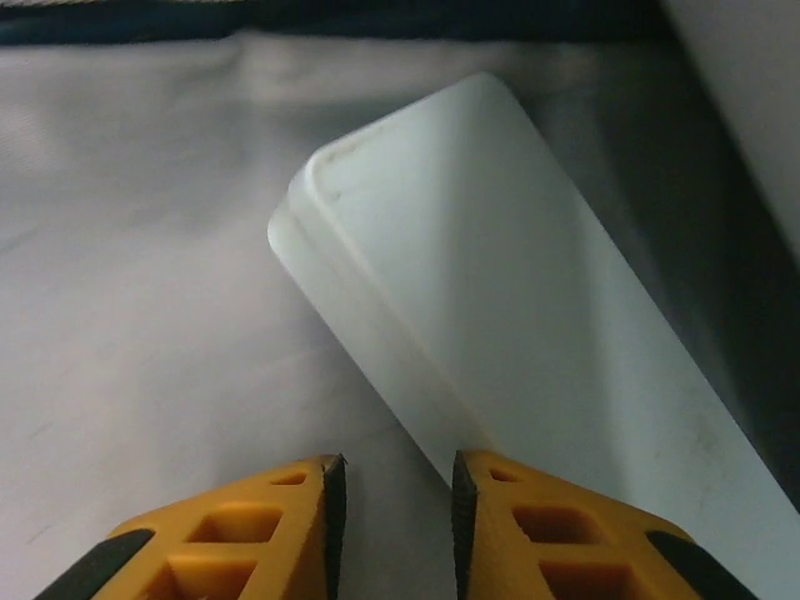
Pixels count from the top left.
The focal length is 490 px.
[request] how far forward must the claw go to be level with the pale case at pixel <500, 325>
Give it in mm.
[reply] 19 millimetres
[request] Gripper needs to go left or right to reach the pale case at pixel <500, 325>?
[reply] Right
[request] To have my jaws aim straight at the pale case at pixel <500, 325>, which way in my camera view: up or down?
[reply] Up
